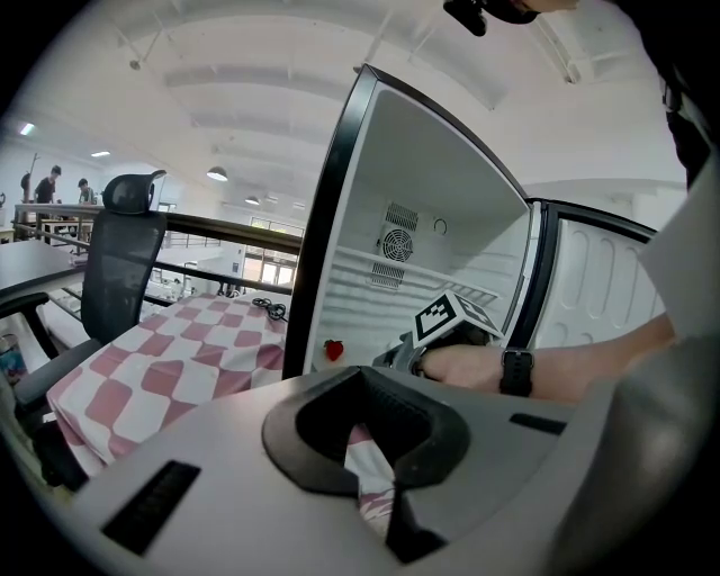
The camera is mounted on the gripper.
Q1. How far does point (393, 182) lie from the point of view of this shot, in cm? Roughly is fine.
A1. ~32 cm

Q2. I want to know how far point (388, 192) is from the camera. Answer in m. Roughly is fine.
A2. ~0.35 m

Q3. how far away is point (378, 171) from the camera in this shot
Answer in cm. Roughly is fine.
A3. ~29 cm

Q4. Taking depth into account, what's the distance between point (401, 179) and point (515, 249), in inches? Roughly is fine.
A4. ~11 in

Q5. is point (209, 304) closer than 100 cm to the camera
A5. yes

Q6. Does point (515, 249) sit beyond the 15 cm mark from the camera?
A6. yes

